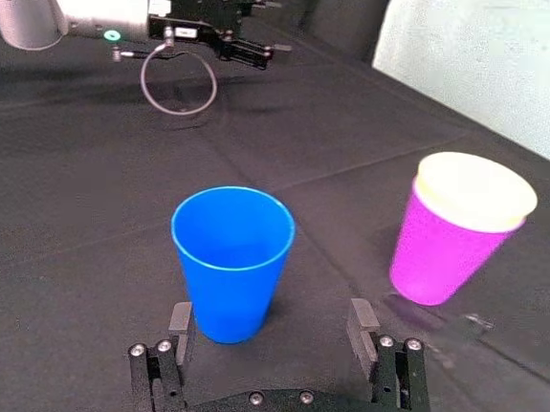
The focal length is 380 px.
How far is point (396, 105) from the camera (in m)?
0.523
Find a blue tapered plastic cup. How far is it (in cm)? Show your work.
Pixel: (231, 231)
Edge pixels: (221, 187), (261, 326)
Size in pixels = √((261 - 221)² + (326 - 187)²) = 145 px
Physical size ≈ 8.8 cm
Depth = focal length × physical size / size in pixels = 380 × 8.8 / 145 = 23.1 cm
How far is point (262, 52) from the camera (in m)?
0.386
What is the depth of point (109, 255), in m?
0.280
